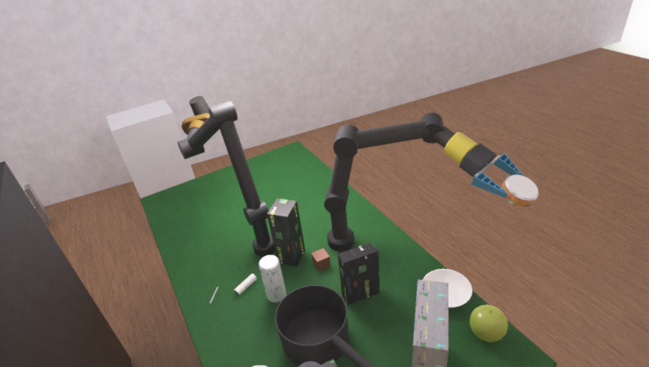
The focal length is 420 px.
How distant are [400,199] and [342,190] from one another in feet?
5.35

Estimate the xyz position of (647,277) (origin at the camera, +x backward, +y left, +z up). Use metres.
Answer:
(-2.048, -1.566, -0.459)

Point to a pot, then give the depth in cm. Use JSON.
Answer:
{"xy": [315, 325], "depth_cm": 106.5}

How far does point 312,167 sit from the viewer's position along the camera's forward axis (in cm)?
166.1

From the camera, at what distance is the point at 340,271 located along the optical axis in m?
1.06

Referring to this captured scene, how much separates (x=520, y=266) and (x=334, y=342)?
5.263 ft

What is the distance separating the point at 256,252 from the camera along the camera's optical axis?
1280mm

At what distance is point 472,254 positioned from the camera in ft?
7.47

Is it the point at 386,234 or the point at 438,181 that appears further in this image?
the point at 438,181

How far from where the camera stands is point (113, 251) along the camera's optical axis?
8.448 ft

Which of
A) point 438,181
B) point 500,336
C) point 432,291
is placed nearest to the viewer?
point 432,291

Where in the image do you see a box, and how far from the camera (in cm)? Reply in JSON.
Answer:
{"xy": [286, 232], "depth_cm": 116.2}

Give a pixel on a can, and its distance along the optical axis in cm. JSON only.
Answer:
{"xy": [520, 190], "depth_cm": 104.6}

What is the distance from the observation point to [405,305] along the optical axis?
109.3cm

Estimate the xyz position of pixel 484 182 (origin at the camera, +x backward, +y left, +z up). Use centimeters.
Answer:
(-105.5, -39.9, 0.3)

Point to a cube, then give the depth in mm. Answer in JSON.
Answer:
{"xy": [321, 259], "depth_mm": 1199}

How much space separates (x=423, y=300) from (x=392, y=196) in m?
1.93

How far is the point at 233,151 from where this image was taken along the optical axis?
1141 millimetres

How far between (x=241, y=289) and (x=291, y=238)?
198mm

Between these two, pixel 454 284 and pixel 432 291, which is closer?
pixel 432 291

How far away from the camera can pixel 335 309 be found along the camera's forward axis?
107.1 cm
